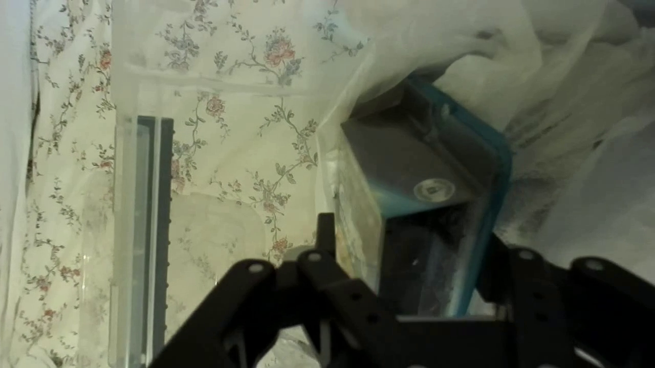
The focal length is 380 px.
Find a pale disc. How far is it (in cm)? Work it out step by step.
Location: (434, 190)
Opposite edges: (413, 190), (455, 190)
Span in pixels = 455 − 413 = 42 px
True span ≈ 1.5 cm
Depth = focal length × true span ÷ span in pixels = 380 × 1.5 ÷ 42 = 13.6 cm
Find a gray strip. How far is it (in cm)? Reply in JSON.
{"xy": [164, 205], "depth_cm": 18.2}
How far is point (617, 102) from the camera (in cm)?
14.2
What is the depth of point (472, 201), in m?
0.131
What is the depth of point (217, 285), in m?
0.108
